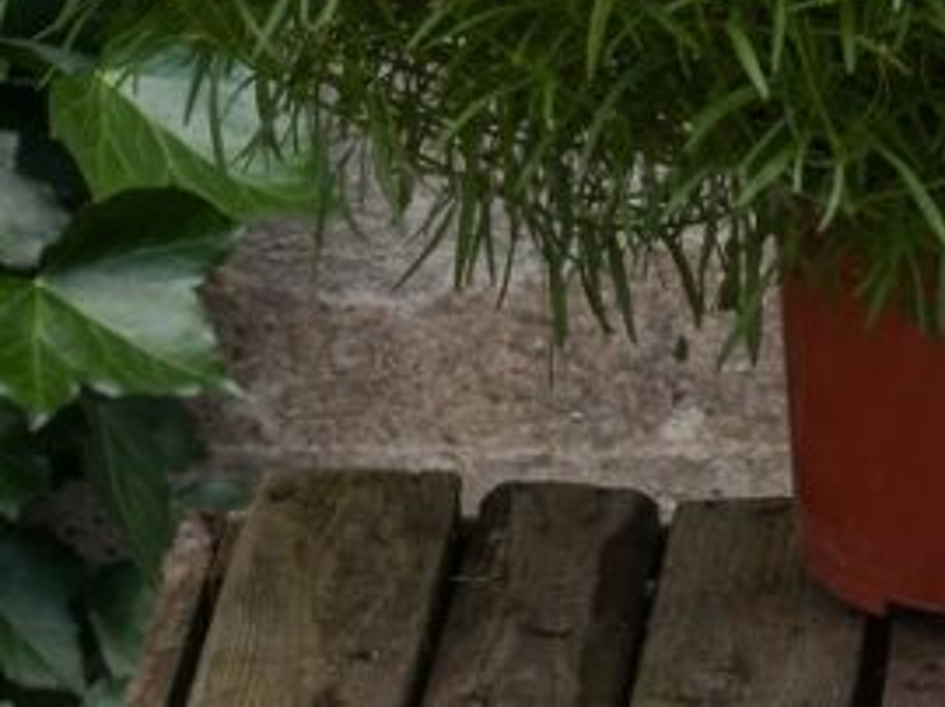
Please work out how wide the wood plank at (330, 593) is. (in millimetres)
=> Approx. 78 mm.
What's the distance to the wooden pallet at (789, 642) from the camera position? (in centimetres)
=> Approx. 190.4 cm.
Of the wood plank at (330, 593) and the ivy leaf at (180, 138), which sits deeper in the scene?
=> The ivy leaf.
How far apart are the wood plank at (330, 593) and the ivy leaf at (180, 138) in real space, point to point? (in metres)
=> Approx. 0.468 m.
